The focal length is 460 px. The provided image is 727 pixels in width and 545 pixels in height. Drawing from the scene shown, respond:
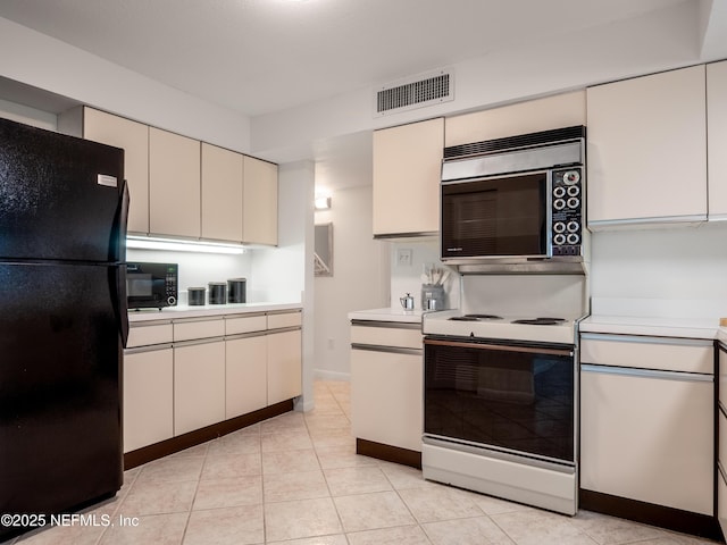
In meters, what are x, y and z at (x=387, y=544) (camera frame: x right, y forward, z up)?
(0.10, 1.90, -1.13)

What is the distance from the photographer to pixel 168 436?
2.83m

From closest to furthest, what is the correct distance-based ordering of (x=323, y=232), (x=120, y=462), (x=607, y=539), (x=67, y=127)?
1. (x=607, y=539)
2. (x=120, y=462)
3. (x=67, y=127)
4. (x=323, y=232)

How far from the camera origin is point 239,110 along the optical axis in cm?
358

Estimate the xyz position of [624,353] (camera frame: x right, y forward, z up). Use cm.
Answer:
(119, 208, -37)

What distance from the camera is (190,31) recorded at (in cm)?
240

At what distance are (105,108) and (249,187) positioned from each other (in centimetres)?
124

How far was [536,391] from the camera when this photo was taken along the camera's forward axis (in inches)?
86.5

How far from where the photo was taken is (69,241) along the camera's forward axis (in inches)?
82.4

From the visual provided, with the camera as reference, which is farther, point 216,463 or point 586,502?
point 216,463

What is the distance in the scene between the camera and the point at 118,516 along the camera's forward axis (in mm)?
2133

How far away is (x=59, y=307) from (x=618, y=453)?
8.63ft

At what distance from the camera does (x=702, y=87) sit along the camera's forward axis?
6.98 ft

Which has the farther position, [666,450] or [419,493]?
[419,493]

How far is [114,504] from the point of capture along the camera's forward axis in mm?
2238

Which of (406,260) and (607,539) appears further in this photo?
(406,260)

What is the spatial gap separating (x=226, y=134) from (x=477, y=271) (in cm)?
218

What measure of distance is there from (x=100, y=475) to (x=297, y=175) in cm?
264

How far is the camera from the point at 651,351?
2.02 metres

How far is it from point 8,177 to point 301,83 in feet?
5.88

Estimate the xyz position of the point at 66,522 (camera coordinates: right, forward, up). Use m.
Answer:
(-1.35, 2.06, -1.14)

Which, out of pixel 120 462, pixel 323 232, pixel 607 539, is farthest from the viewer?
pixel 323 232

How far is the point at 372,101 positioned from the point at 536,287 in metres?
1.62
